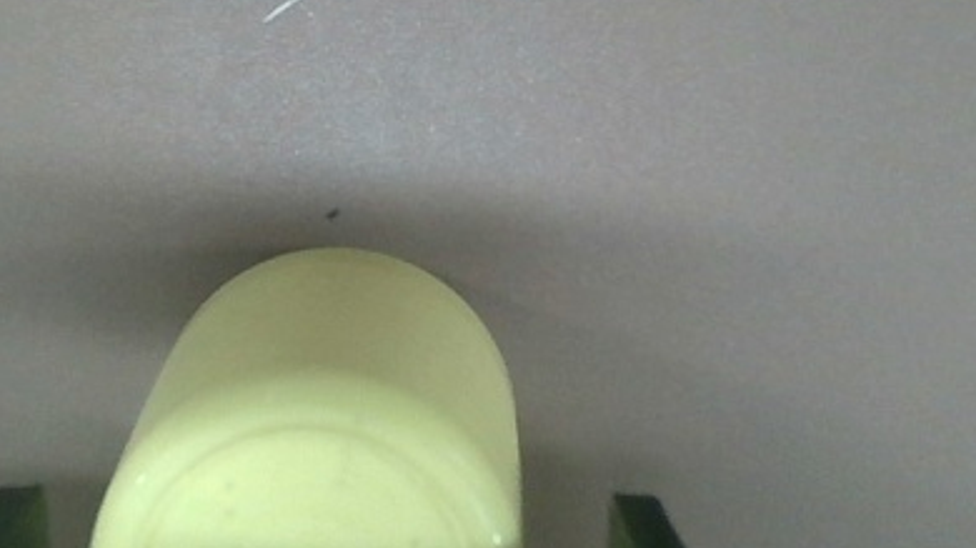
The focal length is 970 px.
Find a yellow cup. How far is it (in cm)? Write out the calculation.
Pixel: (309, 544)
Edge pixels: (103, 505), (519, 505)
Apparent span = 519 - 103 = 416 px
Real span ≈ 5.4 cm
Distance from the camera = focal length * real span / apparent span = 970 * 5.4 / 416 = 12.6 cm
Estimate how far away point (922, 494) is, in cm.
20.5
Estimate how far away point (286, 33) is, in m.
0.20
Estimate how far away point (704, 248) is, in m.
0.20
